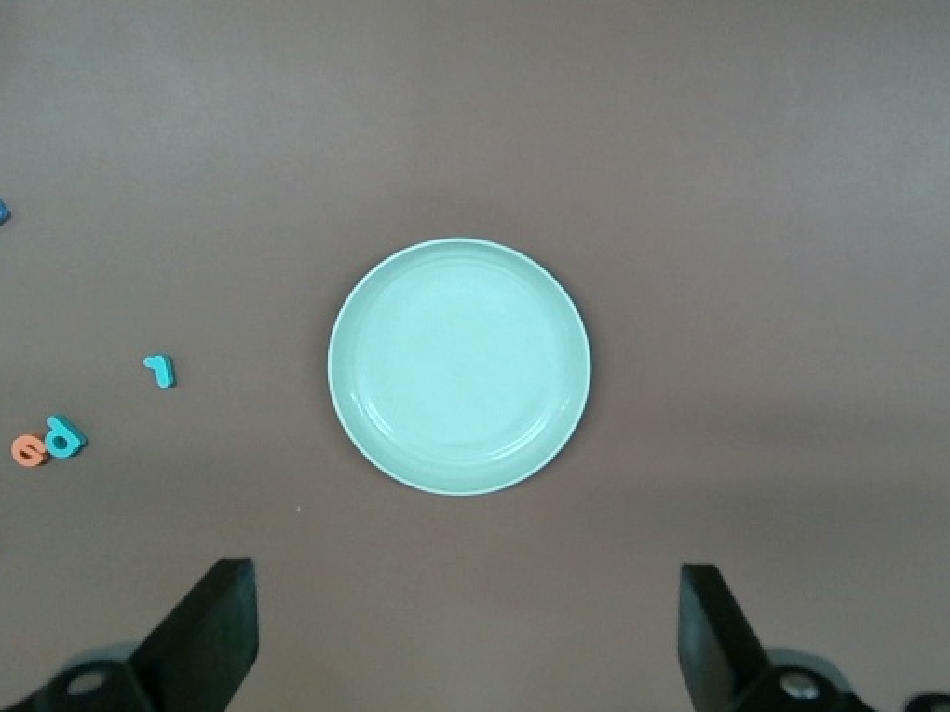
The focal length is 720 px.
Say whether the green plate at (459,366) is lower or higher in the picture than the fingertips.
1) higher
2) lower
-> 1) higher
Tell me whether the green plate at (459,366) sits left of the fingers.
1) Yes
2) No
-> 1) Yes
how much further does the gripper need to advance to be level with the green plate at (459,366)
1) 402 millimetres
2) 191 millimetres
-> 1) 402 millimetres
